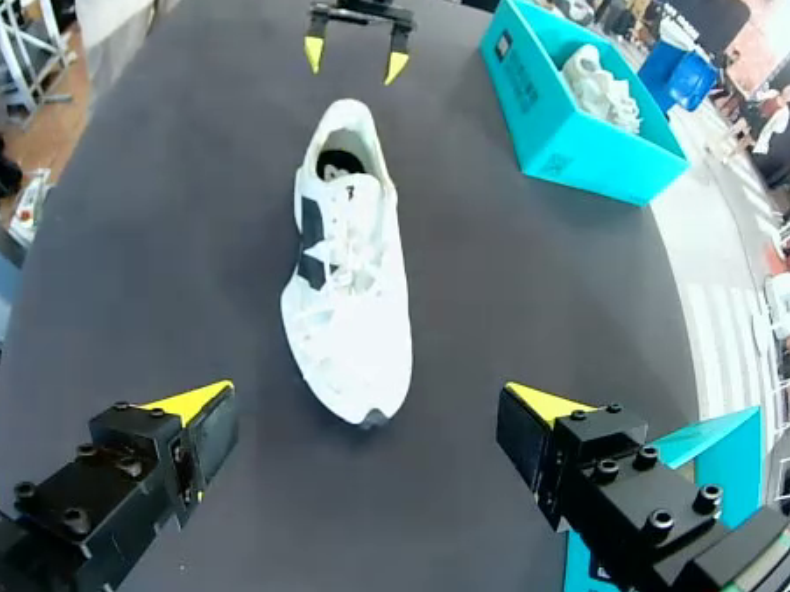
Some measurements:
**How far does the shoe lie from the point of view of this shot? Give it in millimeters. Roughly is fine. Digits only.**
291

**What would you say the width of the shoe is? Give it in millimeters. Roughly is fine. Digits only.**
92

